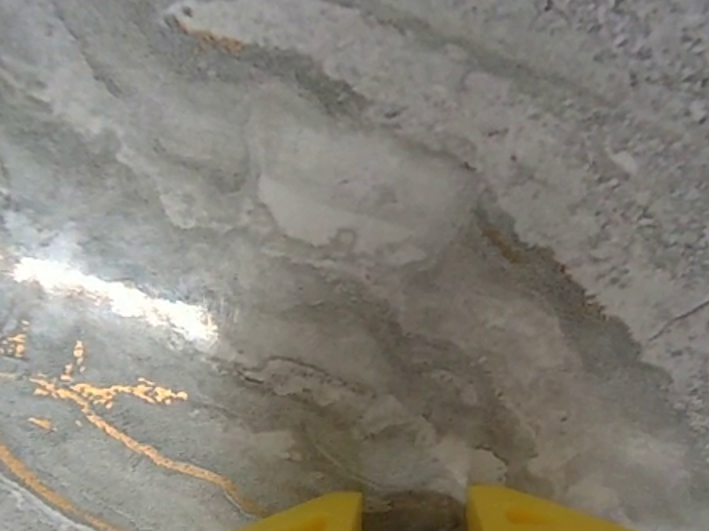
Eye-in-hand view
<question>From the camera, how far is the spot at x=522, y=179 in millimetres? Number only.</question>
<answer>71</answer>
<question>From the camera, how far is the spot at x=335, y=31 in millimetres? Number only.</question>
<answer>67</answer>
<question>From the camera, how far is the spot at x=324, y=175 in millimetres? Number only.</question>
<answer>73</answer>
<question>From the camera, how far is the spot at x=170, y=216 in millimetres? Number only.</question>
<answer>76</answer>
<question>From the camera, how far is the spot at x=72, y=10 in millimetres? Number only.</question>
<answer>68</answer>
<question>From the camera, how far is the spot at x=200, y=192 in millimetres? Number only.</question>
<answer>74</answer>
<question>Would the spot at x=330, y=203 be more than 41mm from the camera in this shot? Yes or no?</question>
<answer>Yes</answer>
